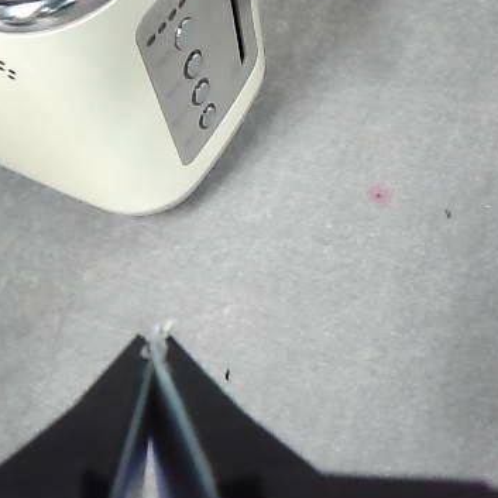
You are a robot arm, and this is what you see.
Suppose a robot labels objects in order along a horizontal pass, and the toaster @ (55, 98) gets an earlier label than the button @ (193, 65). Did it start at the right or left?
left
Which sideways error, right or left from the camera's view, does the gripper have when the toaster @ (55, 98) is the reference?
right
